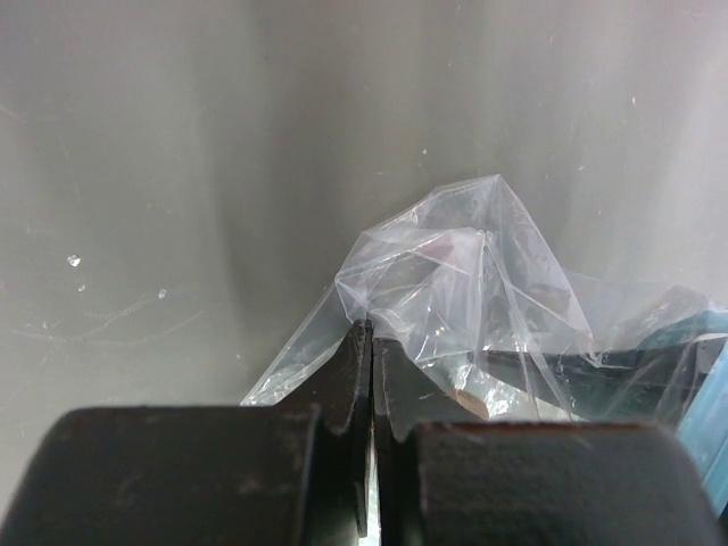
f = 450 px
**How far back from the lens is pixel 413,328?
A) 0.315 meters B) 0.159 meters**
B

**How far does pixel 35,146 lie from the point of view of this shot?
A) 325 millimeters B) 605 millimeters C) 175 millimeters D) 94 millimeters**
D

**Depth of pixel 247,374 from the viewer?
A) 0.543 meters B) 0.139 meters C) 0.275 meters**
B

